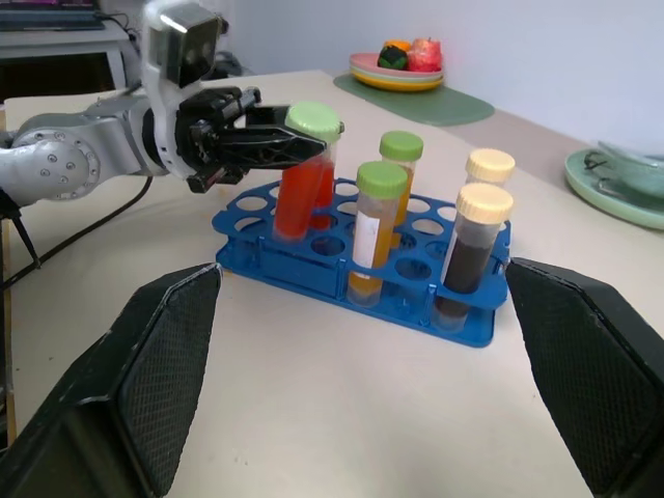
**Please check if the green cap at (381, 178)'s width goes beyond 7.4 cm. Write 1 for yes and 0 for no.**
0

**What's the distance from my viewpoint to the blue rack?**
32.5 cm

**What's the distance to the green cap at (381, 178) from the camera position?**
25.6 cm

